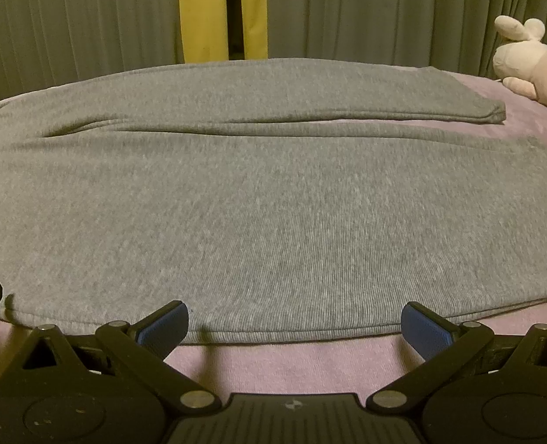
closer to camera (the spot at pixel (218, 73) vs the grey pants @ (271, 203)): grey pants @ (271, 203)
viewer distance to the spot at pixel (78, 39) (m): 1.055
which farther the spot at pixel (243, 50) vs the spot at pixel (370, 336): spot at pixel (243, 50)
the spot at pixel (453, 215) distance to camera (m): 0.242
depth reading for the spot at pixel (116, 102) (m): 0.387
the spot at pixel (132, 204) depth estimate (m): 0.252
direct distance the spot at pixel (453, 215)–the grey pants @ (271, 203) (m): 0.151
